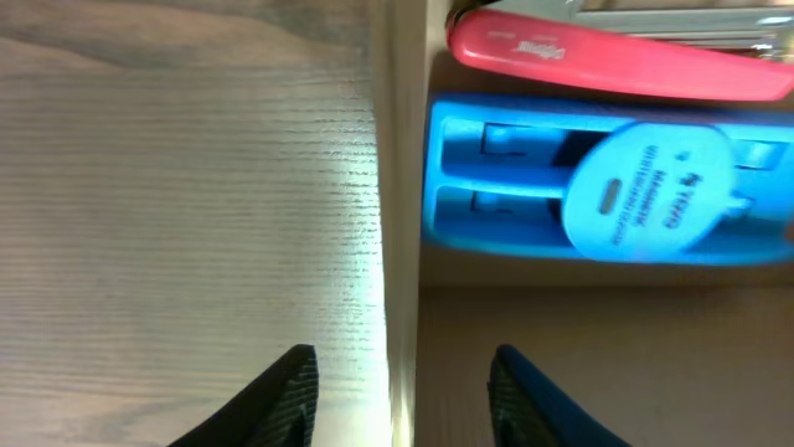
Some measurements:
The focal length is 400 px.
Input: Would the jaws have to travel up or down in the wrist-cam image to be aimed directly at the blue magnetic whiteboard duster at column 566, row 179?
Output: up
Input: What depth does the camera see the blue magnetic whiteboard duster at?
Output: 132 millimetres
Input: Which side of the fingers is the blue magnetic whiteboard duster on, and how far over?
Output: 55 millimetres right
